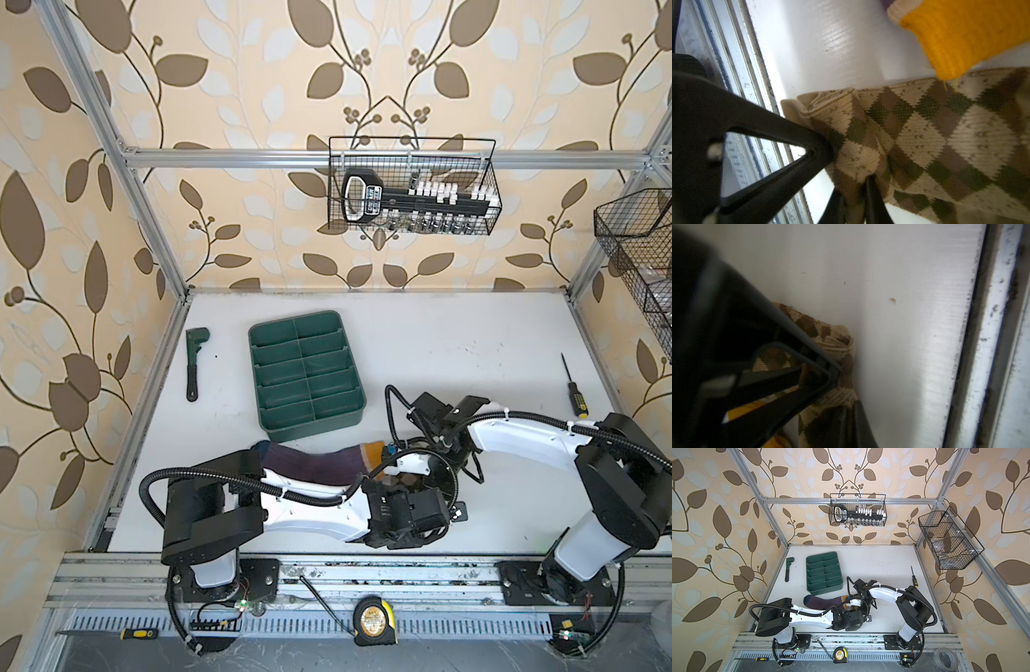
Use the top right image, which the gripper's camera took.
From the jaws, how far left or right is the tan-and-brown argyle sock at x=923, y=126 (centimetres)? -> It comes to 5 centimetres right.
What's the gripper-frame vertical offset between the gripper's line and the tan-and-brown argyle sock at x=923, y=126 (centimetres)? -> The tan-and-brown argyle sock at x=923, y=126 is 4 centimetres up.
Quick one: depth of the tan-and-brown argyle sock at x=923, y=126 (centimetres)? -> Close to 8 centimetres.
